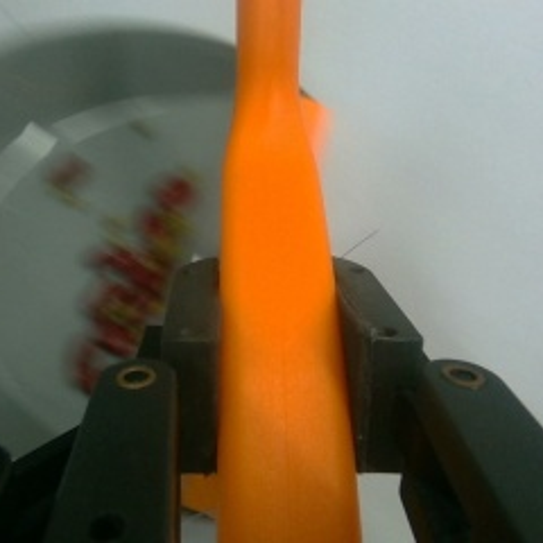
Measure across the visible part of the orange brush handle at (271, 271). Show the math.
Real size ≈ 2.1 cm
Edges: (223, 273), (331, 270)
Size in the image = √((331 - 223)² + (273 - 270)²) = 108 px
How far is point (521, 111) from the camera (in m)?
0.219
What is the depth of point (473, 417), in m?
0.062
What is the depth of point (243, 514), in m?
0.072
